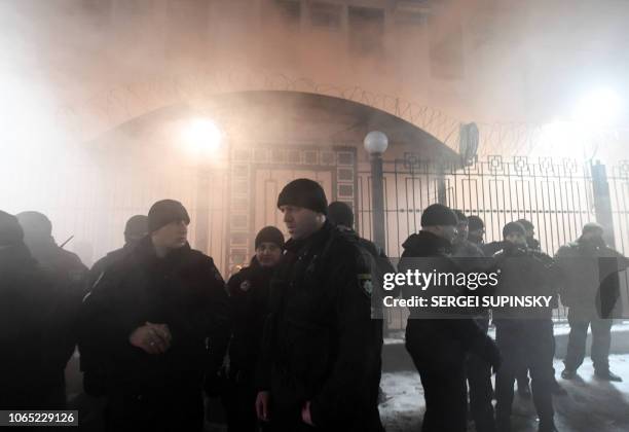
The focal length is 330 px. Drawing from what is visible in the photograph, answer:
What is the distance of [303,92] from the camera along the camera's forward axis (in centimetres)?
633

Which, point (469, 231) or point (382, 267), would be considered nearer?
point (382, 267)

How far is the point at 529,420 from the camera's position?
3377mm

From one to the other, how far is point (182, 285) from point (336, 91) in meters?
6.57

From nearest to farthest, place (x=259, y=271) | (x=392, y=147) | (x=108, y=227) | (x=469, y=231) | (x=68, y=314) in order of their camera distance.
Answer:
(x=68, y=314) < (x=259, y=271) < (x=469, y=231) < (x=108, y=227) < (x=392, y=147)

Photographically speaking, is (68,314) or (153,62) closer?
(68,314)

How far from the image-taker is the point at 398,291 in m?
3.04

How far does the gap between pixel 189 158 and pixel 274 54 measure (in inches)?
119

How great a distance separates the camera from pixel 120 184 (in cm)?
647

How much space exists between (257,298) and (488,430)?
2.38m

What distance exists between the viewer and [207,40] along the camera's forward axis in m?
7.16

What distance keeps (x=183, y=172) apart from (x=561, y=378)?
730 cm

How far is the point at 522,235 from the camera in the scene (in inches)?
128

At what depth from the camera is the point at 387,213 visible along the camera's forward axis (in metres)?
7.01

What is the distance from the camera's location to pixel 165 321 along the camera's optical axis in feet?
6.33

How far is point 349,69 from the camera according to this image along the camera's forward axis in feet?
25.1

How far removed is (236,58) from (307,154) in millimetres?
2610

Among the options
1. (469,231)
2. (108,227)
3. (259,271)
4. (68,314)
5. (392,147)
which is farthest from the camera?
(392,147)

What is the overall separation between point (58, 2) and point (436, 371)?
30.8ft

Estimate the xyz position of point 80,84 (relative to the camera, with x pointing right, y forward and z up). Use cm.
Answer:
(-484, 682, 271)

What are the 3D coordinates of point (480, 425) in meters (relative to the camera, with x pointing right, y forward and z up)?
(1.50, 2.98, -1.89)

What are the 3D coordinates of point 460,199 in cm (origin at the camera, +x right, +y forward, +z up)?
(350, 788, 41)
